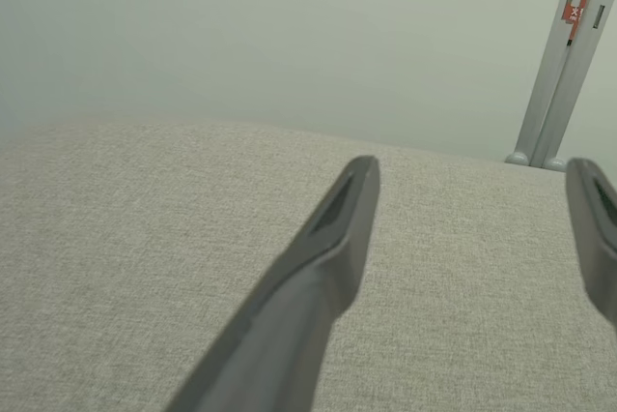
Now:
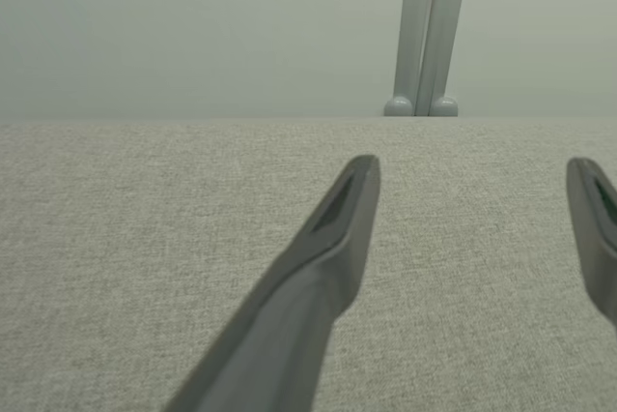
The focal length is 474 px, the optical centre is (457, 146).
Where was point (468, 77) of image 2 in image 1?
[578, 145]
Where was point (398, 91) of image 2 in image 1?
[518, 148]
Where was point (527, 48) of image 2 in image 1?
out of view
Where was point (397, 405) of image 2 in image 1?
[538, 324]
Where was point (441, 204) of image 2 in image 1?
[564, 228]
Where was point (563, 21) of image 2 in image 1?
out of view
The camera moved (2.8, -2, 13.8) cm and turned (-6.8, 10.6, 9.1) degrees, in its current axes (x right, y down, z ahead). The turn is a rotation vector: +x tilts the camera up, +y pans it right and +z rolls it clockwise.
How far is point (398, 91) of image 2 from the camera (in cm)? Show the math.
Same point in image 1: (518, 148)
Lens distortion: small
Without the rotation = (518, 148) rotated by (6.8, -10.6, -9.1) degrees = (425, 89)
Disparity in x = 425 - 398 = 27 px
Pixels from centre = 425 - 457 = -32 px
Depth = (focal length × move right - pixels from centre × move ahead) / disparity = (474 × 2.8 - (-32) × 13.8) / 27 = (1327.2 - (-441.6)) / 27 = 1768.8 / 27 = 65.5 cm
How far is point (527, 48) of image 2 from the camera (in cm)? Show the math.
Same point in image 1: out of view, so can't triangulate
Depth ≈ 67.8 cm
